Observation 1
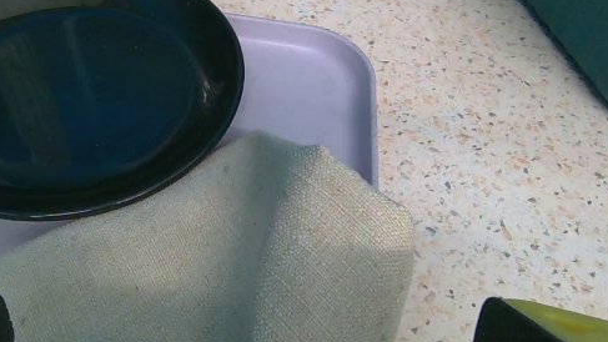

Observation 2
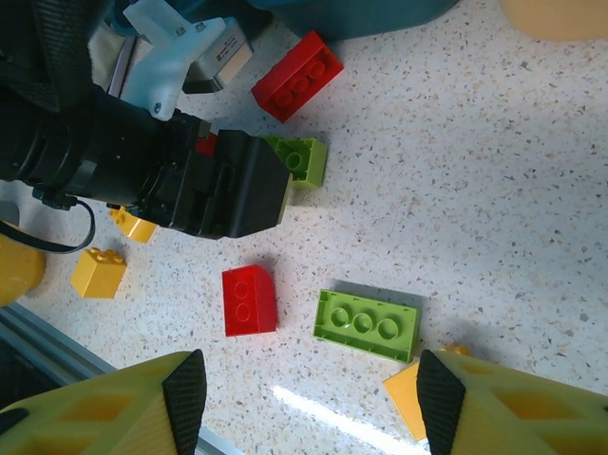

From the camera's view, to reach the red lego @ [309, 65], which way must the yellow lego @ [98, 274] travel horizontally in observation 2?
right

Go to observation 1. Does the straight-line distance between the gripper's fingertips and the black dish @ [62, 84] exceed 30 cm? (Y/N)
N.

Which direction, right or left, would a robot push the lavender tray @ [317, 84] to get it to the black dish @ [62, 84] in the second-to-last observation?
left

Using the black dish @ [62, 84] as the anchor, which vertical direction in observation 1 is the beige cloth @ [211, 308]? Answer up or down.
down

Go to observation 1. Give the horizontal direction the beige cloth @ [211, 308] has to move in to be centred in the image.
right

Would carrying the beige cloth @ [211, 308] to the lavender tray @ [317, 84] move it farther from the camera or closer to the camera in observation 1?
farther

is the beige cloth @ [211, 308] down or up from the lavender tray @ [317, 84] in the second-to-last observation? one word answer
down

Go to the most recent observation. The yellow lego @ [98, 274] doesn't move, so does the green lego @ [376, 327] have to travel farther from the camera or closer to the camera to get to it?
farther

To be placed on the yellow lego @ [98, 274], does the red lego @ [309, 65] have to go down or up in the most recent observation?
down

